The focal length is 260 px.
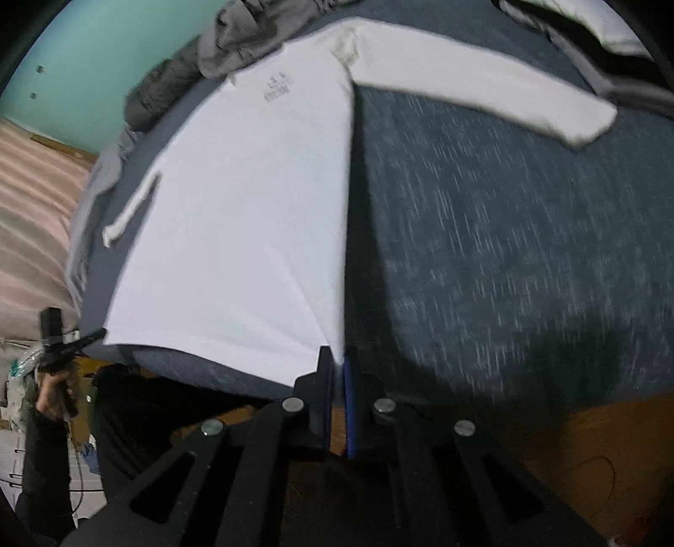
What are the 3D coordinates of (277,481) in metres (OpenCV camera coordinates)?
(-0.015, 0.050, 0.052)

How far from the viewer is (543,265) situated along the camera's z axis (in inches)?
4.83

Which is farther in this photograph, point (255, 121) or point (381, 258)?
point (255, 121)

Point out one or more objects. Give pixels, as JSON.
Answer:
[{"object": "brown wooden floor", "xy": [568, 441]}, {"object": "shirt", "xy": [236, 210]}]

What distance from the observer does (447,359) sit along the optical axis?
0.139 m

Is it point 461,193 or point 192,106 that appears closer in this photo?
point 461,193

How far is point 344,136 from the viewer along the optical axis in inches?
8.67

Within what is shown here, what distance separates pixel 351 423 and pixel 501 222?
150 mm

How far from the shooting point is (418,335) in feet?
0.493

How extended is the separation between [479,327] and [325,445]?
112 millimetres

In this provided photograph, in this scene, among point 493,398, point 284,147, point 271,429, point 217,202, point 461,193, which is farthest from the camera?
point 217,202

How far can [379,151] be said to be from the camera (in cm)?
20.3

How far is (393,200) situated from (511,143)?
0.114 m

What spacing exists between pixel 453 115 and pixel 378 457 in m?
0.252

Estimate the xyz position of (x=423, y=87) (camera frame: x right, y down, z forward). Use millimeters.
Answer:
(91, -210, 198)

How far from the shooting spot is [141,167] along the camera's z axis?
0.693 meters

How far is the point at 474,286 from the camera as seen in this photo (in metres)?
0.142

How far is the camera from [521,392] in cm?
11.3
